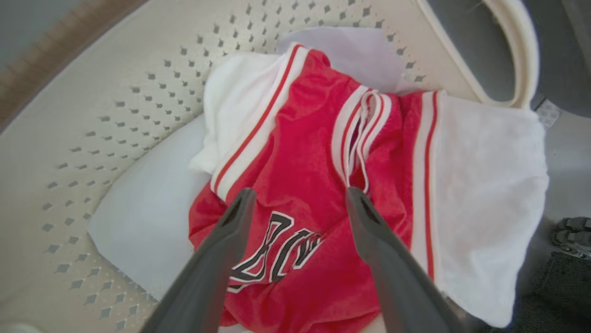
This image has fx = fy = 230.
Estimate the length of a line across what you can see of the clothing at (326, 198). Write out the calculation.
Physical size ≈ 19.5 cm
Opposite edges: (212, 175), (528, 239)
Size in pixels = sqrt((528 - 212)^2 + (239 - 175)^2) = 322 px
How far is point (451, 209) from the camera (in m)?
0.145
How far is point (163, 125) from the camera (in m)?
0.189
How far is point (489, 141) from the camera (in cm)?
14.2
